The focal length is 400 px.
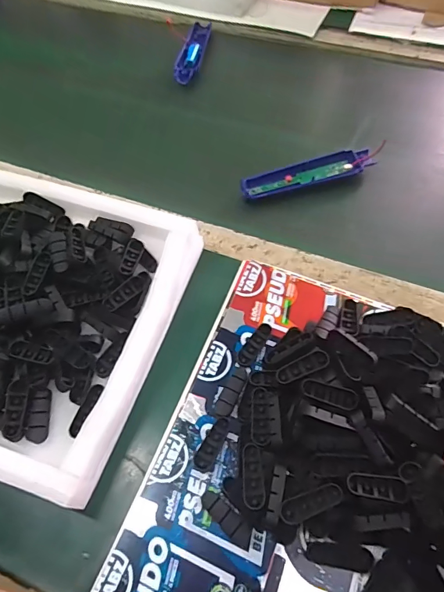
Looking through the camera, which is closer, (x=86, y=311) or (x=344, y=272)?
(x=86, y=311)

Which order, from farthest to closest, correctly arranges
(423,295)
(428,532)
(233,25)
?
1. (233,25)
2. (423,295)
3. (428,532)

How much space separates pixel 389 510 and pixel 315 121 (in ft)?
1.867

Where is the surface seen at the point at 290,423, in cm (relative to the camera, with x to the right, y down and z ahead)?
(5.9, 10.9, 34.4)

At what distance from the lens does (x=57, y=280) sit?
15.65 inches

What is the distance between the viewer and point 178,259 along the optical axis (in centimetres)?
41.5

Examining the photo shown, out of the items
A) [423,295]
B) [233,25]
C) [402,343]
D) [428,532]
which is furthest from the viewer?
[233,25]

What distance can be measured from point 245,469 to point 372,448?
102mm

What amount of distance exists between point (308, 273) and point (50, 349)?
27.7cm

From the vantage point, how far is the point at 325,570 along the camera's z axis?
305mm

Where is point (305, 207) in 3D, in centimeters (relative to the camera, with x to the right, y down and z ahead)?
(11.1, -11.7, 52.7)

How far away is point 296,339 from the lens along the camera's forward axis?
1.228 ft

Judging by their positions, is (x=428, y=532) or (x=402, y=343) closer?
(x=428, y=532)

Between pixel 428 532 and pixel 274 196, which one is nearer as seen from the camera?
pixel 428 532

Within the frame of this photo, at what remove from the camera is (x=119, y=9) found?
0.781 metres

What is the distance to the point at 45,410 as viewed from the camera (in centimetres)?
35.7

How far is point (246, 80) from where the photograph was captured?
0.649m

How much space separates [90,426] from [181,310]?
15.1 centimetres

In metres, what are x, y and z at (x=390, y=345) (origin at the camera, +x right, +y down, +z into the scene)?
(0.152, 0.044, 0.361)

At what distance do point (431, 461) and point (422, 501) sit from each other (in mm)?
32

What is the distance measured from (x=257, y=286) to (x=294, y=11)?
56.7 cm

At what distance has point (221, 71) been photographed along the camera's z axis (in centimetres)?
64.4

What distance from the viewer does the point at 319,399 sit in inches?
13.29
